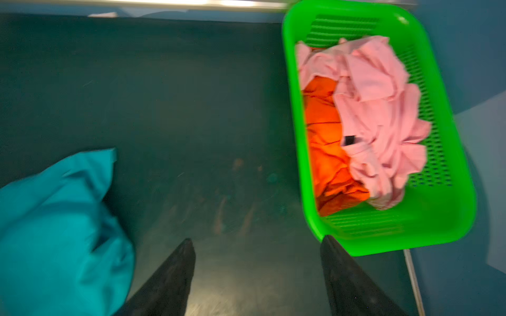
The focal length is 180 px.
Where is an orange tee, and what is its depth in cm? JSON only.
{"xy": [323, 131], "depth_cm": 31.1}
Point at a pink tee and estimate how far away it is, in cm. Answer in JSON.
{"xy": [383, 109], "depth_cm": 30.6}
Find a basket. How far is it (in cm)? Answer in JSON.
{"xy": [438, 226], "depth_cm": 26.7}
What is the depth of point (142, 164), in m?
0.302
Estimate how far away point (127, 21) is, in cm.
34.9
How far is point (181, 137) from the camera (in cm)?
32.0
